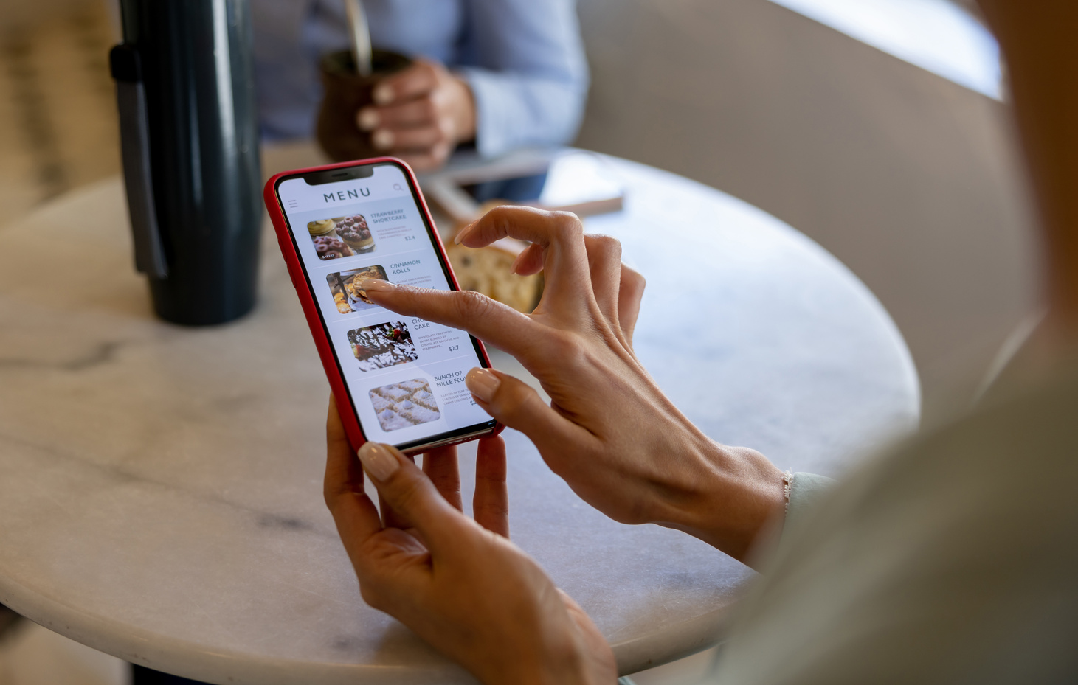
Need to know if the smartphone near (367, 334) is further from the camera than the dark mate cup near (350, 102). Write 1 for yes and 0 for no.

0

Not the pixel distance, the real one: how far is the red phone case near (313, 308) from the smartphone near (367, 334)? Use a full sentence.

The distance of the red phone case near (313, 308) from the smartphone near (367, 334) is about 2.8 centimetres.

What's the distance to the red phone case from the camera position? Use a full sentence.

The depth of the red phone case is 57.1 centimetres.

